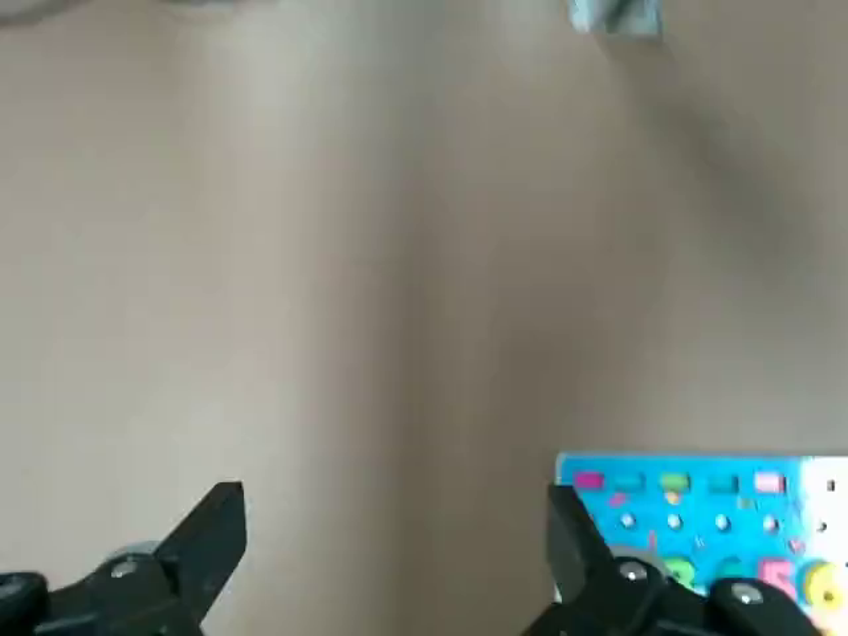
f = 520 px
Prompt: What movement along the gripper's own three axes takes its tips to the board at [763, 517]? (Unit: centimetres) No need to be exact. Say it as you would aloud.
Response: twenty-eight centimetres right, fourteen centimetres down and twenty-five centimetres forward

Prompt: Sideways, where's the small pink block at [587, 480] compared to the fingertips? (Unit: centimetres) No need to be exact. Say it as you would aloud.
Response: fourteen centimetres right

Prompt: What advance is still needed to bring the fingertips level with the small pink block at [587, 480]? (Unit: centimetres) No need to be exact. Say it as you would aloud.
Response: twenty-six centimetres

